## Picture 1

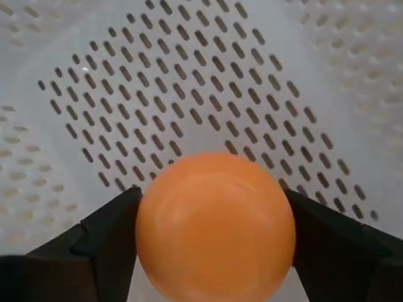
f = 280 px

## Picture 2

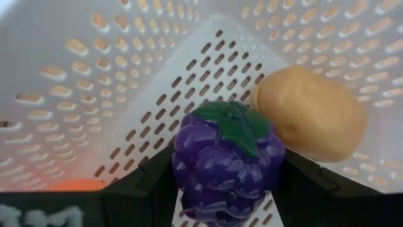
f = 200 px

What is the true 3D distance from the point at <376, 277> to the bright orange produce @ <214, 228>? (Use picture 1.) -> 3.7 cm.
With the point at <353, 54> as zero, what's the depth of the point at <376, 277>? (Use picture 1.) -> -6.4 cm.
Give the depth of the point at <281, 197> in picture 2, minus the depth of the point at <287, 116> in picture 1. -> -4.4 cm.
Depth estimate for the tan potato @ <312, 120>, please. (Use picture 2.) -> 9.6 cm.
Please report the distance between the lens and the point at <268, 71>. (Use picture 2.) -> 13.4 cm.
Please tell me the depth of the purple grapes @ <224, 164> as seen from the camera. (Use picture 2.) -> 6.8 cm.
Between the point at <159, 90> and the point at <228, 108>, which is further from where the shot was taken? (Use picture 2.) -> The point at <159, 90>.
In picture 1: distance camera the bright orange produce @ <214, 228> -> 6.8 cm.
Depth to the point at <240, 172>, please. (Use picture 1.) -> 7.5 cm.
